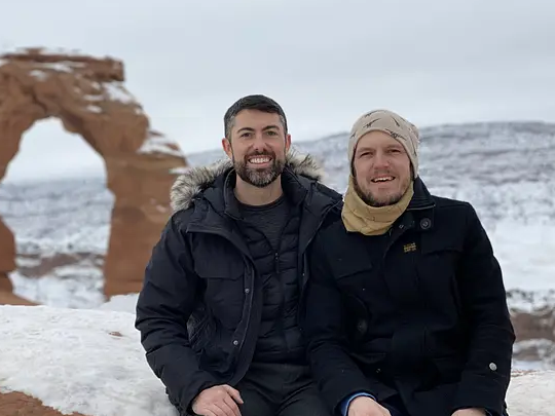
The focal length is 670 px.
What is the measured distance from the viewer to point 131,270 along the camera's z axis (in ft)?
51.1

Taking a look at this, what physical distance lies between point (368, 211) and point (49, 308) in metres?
2.92

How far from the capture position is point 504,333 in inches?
102

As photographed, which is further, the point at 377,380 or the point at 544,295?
the point at 544,295

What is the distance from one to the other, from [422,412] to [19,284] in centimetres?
2196

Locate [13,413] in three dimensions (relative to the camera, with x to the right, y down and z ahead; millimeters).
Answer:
(-1220, 951, 3047)

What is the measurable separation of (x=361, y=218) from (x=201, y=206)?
0.73m

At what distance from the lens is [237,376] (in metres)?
2.72

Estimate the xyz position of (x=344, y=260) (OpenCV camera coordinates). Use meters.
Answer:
(0.27, 0.21, 2.66)

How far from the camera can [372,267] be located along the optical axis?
2.61 meters

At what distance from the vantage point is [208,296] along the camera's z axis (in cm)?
286

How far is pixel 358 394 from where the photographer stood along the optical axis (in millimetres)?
2484

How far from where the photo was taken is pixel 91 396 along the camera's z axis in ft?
10.4

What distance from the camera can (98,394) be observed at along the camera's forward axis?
126 inches

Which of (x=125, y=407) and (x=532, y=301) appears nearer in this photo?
(x=125, y=407)

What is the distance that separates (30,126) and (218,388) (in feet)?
49.7

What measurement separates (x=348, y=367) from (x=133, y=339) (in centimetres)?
203

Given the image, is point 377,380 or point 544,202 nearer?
point 377,380

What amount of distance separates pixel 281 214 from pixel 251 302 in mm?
460

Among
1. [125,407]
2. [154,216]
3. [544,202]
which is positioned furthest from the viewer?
[544,202]

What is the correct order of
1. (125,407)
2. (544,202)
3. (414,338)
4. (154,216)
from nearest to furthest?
(414,338)
(125,407)
(154,216)
(544,202)

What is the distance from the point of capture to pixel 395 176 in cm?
259

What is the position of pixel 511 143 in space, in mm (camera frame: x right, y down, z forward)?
(13967, -3871, 40236)
